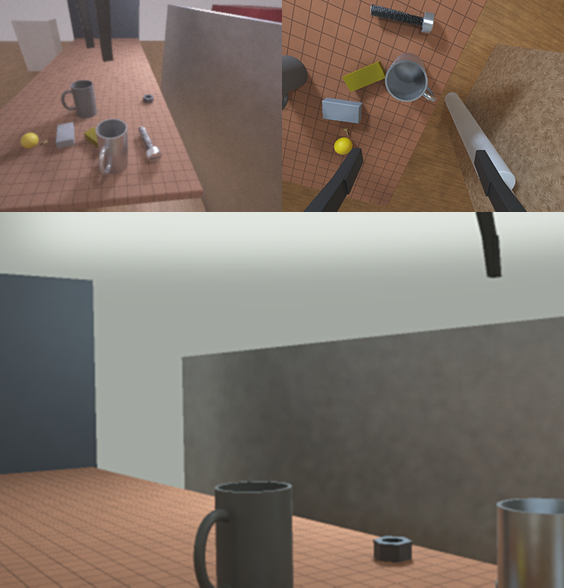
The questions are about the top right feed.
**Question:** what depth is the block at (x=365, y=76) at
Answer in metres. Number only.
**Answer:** 0.364

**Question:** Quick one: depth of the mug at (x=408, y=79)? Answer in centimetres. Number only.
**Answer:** 38.8

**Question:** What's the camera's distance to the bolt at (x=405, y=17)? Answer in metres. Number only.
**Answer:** 0.322

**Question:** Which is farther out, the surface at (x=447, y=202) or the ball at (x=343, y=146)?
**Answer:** surface at (x=447, y=202)

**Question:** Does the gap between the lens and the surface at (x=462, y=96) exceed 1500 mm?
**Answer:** No

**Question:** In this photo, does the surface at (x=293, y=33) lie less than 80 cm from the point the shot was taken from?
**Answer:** Yes

